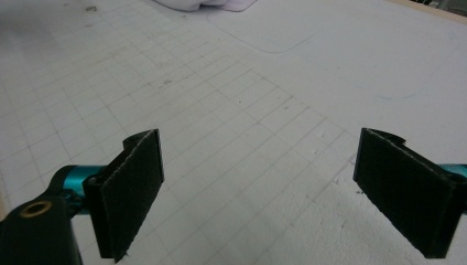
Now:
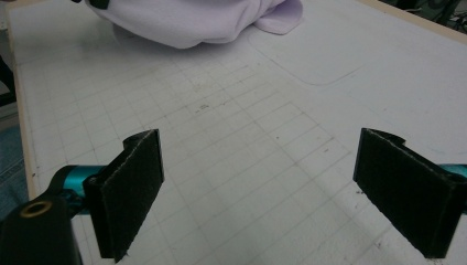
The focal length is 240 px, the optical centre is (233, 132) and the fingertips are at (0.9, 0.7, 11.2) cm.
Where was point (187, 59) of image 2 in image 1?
[148, 41]
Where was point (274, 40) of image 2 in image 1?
[232, 17]
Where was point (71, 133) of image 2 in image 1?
[31, 119]
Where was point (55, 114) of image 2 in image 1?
[13, 104]
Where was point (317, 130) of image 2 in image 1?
[277, 91]
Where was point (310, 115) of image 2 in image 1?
[269, 79]
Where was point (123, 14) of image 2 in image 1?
out of view
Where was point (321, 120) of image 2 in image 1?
[280, 82]
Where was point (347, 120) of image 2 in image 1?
[304, 80]
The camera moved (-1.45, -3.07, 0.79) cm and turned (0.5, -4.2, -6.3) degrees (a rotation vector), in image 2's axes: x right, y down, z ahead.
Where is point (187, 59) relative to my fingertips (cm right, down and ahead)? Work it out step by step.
In image 1: (148, 41)
Lens distortion: small
Corrected for the turn = (148, 41) rotated by (-0.5, 4.2, 6.3) degrees = (178, 38)
Shift in y = 38 - 59 = -21 px
Pixels from centre = 38 - 132 = -94 px
Depth = (focal length × move down - pixels from centre × move ahead) / shift = (240 × (-3.07) - (-94) × 0.79) / (-21) = (-736.8 - (-74.26)) / (-21) = -662.54 / (-21) = 31.5 cm
Right of the camera = (x - centre x) × depth / focal length = (187 - 233) × 31.5 / 240 = -6.0 cm
Down from the camera = (y - centre y) × depth / focal length = (59 - 132) × 31.5 / 240 = -9.6 cm
From the fingertips = (right, down, depth) - fingertips = (-6.0, -9.6, 31.5) - (0.9, 0.7, 11.2) = (-6.9, -10.3, 20.3) cm
Would closing now pinch that exact spot? no
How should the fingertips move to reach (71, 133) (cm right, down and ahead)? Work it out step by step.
In image 1: (31, 119)
Lens distortion: small
Corrected for the turn = (31, 119) rotated by (-0.5, 4.2, 6.3) degrees = (62, 102)
Shift in y = 102 - 133 = -31 px
Pixels from centre = 102 - 132 = -30 px
Depth = (focal length × move down - pixels from centre × move ahead) / shift = (240 × (-3.07) - (-30) × 0.79) / (-31) = (-736.8 - (-23.7)) / (-31) = -713.1 / (-31) = 23.0 cm
Right of the camera ≈ -15.7 cm
Down from the camera ≈ 0.1 cm
From the fingertips = (right, down, depth) - fingertips = (-15.7, 0.1, 23.0) - (0.9, 0.7, 11.2) = (-16.6, -0.6, 11.8) cm
Would closing now pinch that exact spot? no
